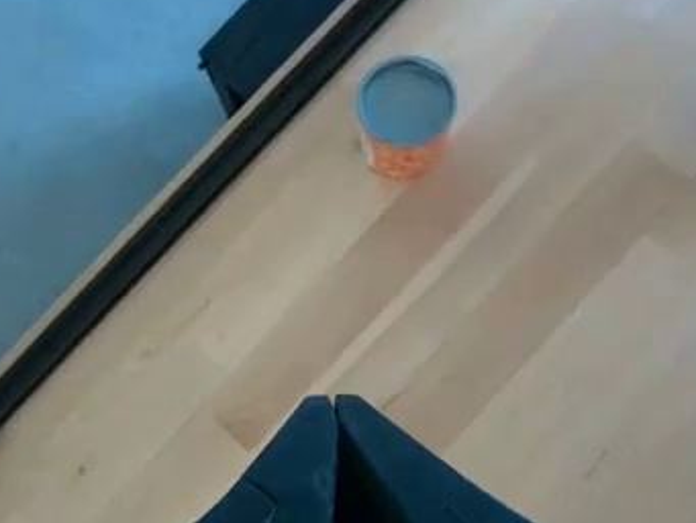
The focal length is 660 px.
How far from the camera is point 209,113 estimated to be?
4.743 ft

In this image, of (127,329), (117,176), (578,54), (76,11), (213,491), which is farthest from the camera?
(76,11)

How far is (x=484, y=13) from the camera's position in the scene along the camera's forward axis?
52.4 centimetres

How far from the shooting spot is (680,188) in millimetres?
483

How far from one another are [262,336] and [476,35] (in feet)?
0.90

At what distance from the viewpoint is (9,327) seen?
4.372 ft

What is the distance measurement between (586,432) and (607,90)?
241 millimetres

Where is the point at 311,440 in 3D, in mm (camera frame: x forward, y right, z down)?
(85, -5, 23)

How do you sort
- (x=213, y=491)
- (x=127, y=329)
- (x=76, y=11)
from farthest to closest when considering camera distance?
(x=76, y=11) → (x=127, y=329) → (x=213, y=491)

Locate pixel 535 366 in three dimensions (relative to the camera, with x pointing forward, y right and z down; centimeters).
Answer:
(45.5, 12.4, 7.1)

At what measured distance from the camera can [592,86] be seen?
0.51 meters

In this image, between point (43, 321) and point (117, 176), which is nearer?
point (43, 321)

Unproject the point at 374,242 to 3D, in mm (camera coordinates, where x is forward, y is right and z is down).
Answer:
(481, 17, -13)

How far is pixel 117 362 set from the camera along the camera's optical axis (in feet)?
1.52

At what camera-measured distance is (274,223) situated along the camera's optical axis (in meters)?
0.49

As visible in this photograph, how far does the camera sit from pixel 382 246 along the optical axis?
0.48 metres

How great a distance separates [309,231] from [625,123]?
0.769 ft

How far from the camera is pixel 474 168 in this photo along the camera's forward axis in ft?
1.62

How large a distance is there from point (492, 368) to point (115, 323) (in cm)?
27.1

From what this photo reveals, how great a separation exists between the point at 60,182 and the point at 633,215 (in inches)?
49.77

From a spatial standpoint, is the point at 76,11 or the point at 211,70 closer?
the point at 211,70

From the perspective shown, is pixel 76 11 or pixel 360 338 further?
pixel 76 11

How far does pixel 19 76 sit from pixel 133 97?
0.30m
